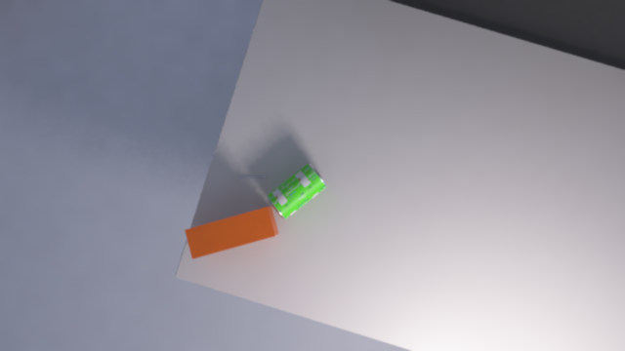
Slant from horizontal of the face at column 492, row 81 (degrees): 0
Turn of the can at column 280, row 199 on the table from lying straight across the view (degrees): 38
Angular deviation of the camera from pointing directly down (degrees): 3
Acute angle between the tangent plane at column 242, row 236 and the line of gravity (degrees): 90
